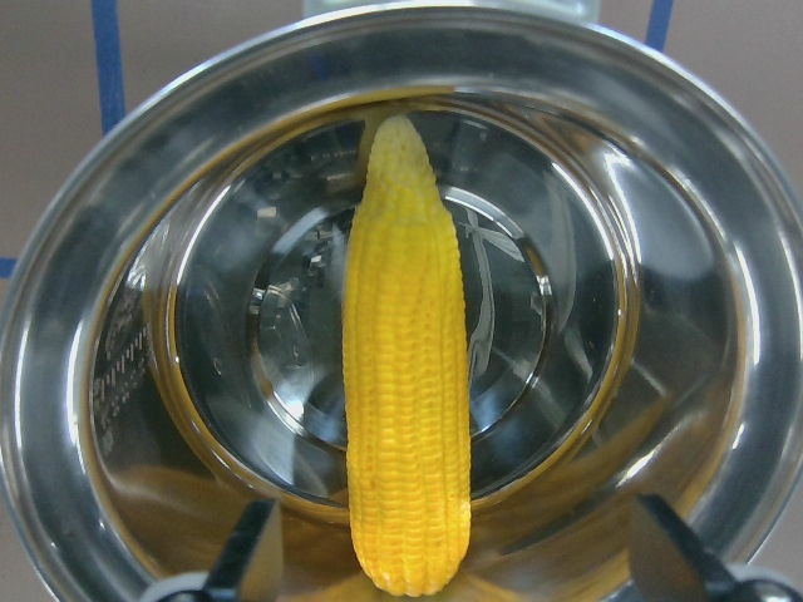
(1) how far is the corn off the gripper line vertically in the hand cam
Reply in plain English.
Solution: Offset is 0.032 meters up.
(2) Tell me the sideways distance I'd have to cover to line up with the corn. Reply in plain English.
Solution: About 0.012 meters to the left.
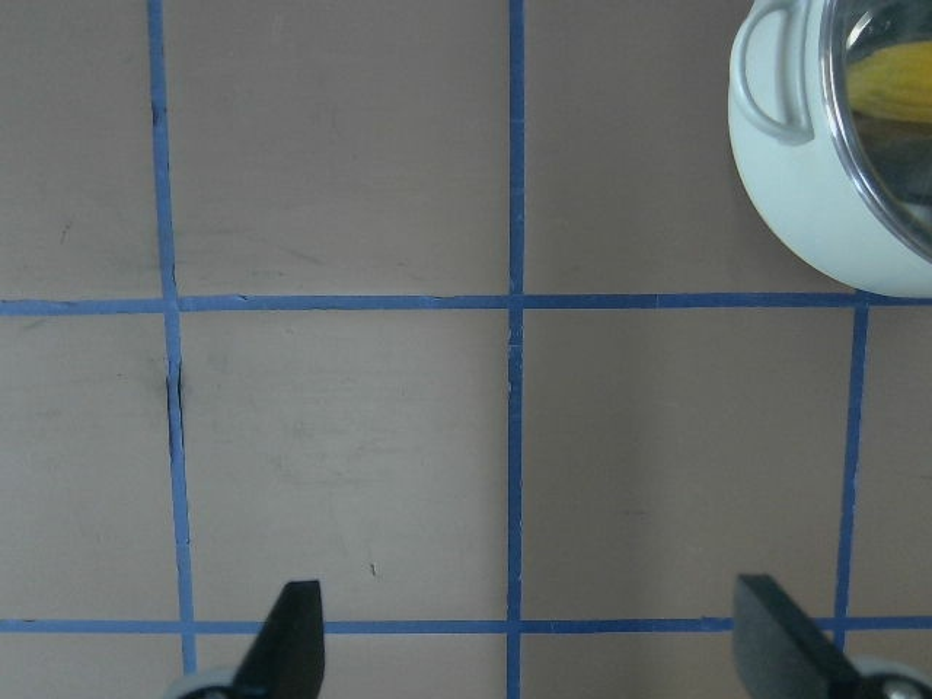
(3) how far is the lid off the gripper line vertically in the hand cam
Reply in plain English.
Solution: Offset is 0.212 meters up.
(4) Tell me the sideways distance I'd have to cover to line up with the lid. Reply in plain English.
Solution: About 0.227 meters to the right.
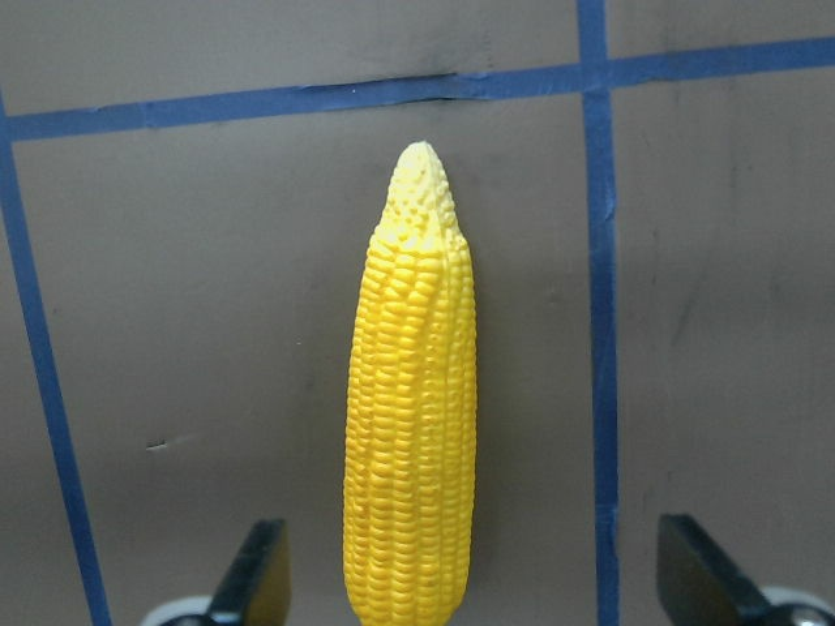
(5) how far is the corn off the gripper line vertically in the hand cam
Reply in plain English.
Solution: Offset is 0.013 meters up.
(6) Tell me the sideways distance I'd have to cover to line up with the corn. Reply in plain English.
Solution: About 0.016 meters to the left.
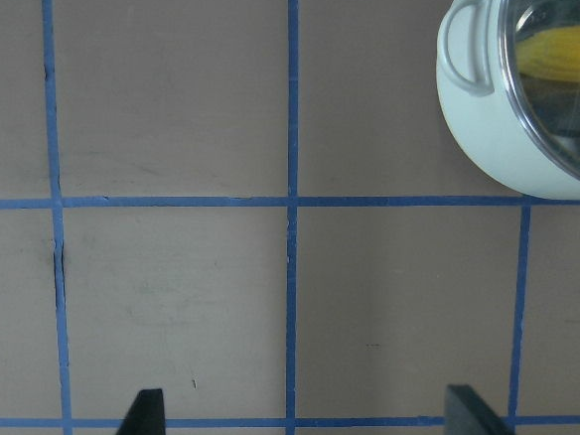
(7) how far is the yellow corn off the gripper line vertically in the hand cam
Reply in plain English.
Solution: Offset is 0.179 meters up.
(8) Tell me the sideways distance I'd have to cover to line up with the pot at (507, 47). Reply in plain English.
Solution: About 0.158 meters to the right.
